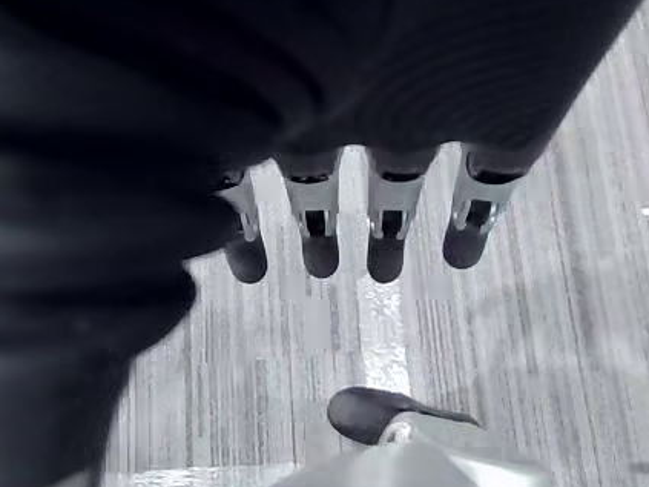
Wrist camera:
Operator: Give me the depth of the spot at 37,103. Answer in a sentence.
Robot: Seen from the camera, the spot at 37,103 lies at a depth of 4.8 centimetres.
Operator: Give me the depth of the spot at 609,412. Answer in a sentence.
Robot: In camera coordinates, the spot at 609,412 has a depth of 52.2 centimetres.
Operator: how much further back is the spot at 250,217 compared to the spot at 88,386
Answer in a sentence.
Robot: The spot at 250,217 is farther from the camera than the spot at 88,386 by 10.6 centimetres.
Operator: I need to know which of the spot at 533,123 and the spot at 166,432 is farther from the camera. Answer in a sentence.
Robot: Between the spot at 533,123 and the spot at 166,432, the one lying at greater depth is the spot at 166,432.
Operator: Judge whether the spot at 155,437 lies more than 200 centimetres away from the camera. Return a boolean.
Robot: false
